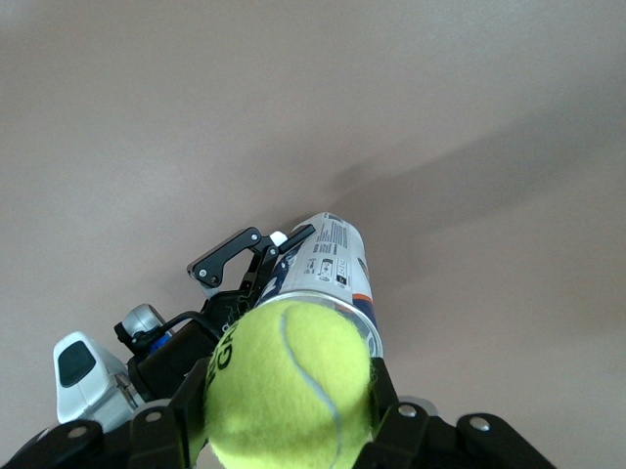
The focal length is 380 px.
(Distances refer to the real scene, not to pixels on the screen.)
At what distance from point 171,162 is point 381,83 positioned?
243mm

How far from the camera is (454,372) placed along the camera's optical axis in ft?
1.55

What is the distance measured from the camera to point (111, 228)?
46.9cm

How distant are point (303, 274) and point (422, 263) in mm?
242

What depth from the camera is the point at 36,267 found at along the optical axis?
0.51 metres

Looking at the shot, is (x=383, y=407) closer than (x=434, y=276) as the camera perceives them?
Yes

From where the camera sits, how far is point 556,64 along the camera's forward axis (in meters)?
0.34

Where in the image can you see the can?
(335, 261)

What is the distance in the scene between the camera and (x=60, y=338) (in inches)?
21.69

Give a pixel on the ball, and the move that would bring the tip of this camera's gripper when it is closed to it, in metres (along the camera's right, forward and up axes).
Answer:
[289,387], offset (0.003, -0.045, 0.012)

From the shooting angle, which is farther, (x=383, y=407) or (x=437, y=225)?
(x=437, y=225)

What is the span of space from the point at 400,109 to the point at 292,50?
11.9 cm

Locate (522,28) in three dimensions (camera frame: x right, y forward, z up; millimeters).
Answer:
(182, 329, 182)

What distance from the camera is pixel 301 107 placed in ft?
1.25

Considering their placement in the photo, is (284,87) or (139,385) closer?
(139,385)

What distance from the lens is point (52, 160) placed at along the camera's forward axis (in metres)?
0.45

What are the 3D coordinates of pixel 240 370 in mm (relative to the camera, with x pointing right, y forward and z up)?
(-25, 123, -44)

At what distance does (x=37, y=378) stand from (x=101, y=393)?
47.4cm

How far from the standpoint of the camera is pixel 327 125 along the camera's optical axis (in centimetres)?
38.5
